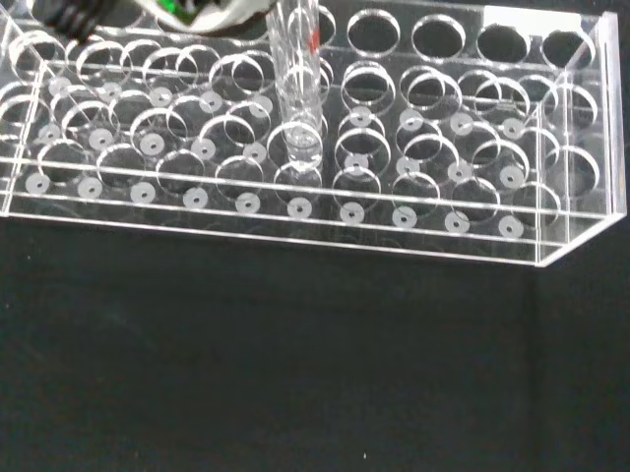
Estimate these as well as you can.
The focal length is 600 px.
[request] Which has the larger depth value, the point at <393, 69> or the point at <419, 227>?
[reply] The point at <419, 227>
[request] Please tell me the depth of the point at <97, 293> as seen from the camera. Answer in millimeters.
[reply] Roughly 265 millimetres
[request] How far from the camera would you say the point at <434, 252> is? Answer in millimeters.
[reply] Roughly 270 millimetres
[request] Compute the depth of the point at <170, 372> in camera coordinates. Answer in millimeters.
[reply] Roughly 256 millimetres
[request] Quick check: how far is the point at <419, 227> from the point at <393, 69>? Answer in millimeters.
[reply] Roughly 78 millimetres
